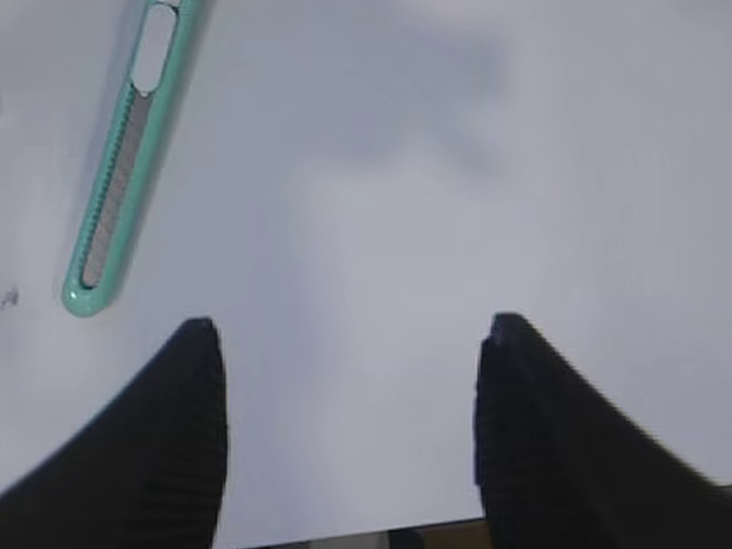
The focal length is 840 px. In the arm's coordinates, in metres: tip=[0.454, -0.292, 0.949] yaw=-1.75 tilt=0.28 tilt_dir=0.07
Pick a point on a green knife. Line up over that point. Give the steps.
Green knife: at (141, 129)
Where the gripper would land: (372, 166)
Error right in the image ≈ -0.074 m
Error up in the image ≈ 0.013 m
Image right, in the arm's axes = (cos(yaw), sin(yaw)) = (cos(-1.75), sin(-1.75)) = (-0.178, -0.984)
Image up, in the arm's axes = (-sin(yaw), cos(yaw)) = (0.984, -0.178)
Move = error right * image right + error up * image up = -0.074 * (-0.178, -0.984) + 0.013 * (0.984, -0.178) = (0.026, 0.071) m
Target = tip + move = (0.454, -0.292) + (0.026, 0.071) = (0.480, -0.221) m
Distance to move = sqrt(0.026^2 + 0.071^2) = 0.076 m
Already lined up (within 0.02 m)? 0.076 >= 0.02, so no
